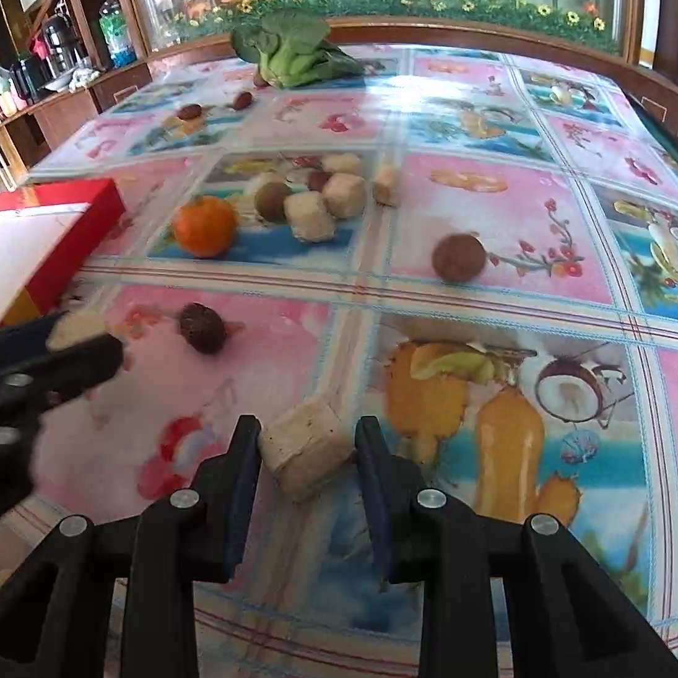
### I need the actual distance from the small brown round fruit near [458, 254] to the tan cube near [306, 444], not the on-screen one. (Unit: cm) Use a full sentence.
A string stretched from the small brown round fruit near [458, 254] to the tan cube near [306, 444] would measure 10.9 cm.

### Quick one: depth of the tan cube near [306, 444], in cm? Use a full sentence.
The photo places the tan cube near [306, 444] at a depth of 10.3 cm.

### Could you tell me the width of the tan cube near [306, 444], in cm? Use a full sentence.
The span of the tan cube near [306, 444] from edge to edge is 2.4 cm.

